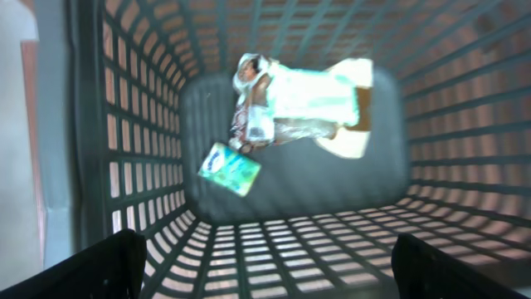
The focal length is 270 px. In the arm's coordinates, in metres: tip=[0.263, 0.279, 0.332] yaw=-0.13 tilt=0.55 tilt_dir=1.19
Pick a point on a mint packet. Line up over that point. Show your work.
Mint packet: at (229, 169)
Spot straight below the gripper: (233, 188)
Gap right in the picture ≈ -0.006 m
Gap up in the picture ≈ 0.026 m
Picture right, in the arm's axes = (cos(yaw), sin(yaw)) = (cos(-0.13), sin(-0.13)) = (0.992, -0.130)
Picture up, in the arm's axes = (-sin(yaw), cos(yaw)) = (0.130, 0.992)
Move = gap right × picture right + gap up × picture up = -0.006 × (0.992, -0.130) + 0.026 × (0.130, 0.992) = (-0.003, 0.027) m
Goal = tip + move = (0.263, 0.279) + (-0.003, 0.027) = (0.260, 0.306) m
Length of the move = √((-0.003)² + 0.027²) = 0.027 m
Lined up before moving (within 0.02 m)? 0.027 ≥ 0.02, so no
